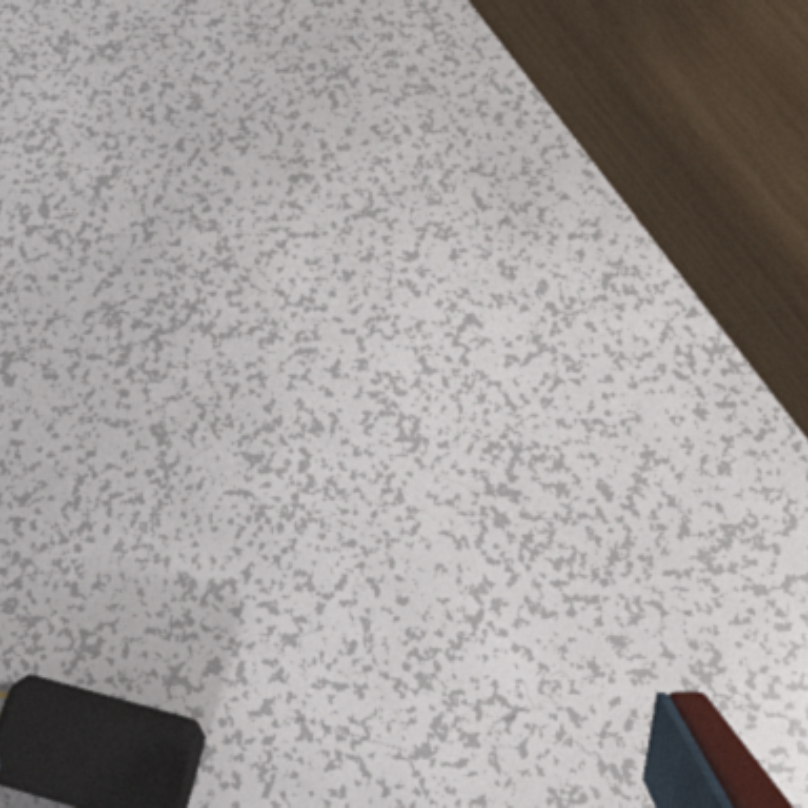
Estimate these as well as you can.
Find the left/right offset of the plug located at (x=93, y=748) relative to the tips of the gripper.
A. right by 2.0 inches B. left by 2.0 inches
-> B
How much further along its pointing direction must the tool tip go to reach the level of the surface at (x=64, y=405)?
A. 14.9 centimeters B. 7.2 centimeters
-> A
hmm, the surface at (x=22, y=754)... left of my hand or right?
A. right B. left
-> B
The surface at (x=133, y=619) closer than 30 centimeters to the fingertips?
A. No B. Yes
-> B
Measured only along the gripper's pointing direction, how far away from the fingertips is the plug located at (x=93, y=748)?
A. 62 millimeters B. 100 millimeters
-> A
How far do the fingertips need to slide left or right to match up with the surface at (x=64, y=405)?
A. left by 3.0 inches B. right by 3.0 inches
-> A
